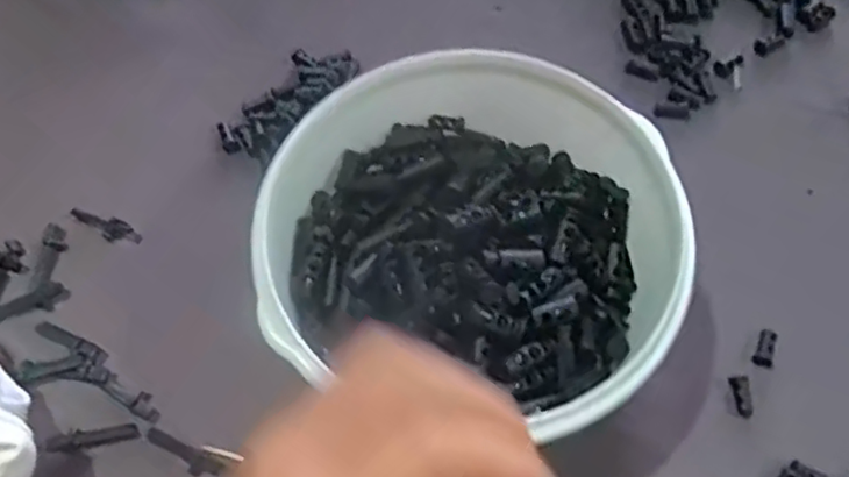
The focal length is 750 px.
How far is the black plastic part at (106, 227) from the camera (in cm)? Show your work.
Edge pixels: (72, 209), (139, 242)
Physical size ≈ 3.7 cm
Size in the image = √((139 - 72)² + (242 - 209)²) = 75 px
Distance from the camera = focal length · physical size / size in the image = 750 · 3.7 / 75 = 37.0 cm
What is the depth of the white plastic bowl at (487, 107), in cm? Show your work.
Edge pixels: (251, 244), (695, 244)
Physical size ≈ 18.7 cm
Size in the image = 695 - 251 = 444 px
Distance from the camera = focal length · physical size / size in the image = 750 · 18.7 / 444 = 31.6 cm
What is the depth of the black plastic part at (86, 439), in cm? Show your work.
Edge pixels: (45, 447), (138, 428)
Physical size ≈ 4.1 cm
Size in the image = √((138 - 45)² + (447 - 428)²) = 95 px
Distance from the camera = focal length · physical size / size in the image = 750 · 4.1 / 95 = 32.4 cm
